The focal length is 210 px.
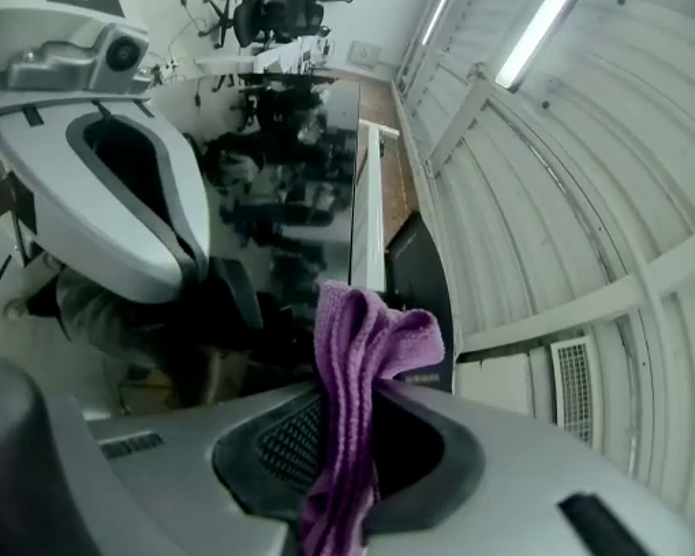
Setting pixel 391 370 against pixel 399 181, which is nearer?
pixel 391 370

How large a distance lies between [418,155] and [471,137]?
600 mm

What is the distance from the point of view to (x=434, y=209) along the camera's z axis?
1.770m

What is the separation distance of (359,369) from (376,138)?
1.157 metres

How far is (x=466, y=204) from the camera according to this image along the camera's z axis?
5.411ft

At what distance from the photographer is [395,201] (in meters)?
1.805

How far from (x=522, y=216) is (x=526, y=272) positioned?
37.7 cm

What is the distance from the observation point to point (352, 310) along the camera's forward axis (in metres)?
0.102

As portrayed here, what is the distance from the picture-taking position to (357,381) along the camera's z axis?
88 millimetres

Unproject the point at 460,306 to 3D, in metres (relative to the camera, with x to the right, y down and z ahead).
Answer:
(0.915, 0.230, 1.523)

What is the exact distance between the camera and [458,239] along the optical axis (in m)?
1.713

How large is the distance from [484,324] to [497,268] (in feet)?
1.317

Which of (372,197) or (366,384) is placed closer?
(366,384)

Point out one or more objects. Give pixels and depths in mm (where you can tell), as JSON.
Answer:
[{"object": "white edge strip", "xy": [366, 208]}, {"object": "cloth", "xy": [352, 385], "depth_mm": 85}]

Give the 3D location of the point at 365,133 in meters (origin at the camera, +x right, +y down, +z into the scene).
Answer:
(0.096, -0.809, 1.013)

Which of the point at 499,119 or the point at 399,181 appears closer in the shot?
the point at 499,119

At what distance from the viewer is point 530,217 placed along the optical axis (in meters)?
0.998

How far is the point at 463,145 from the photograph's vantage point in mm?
1726
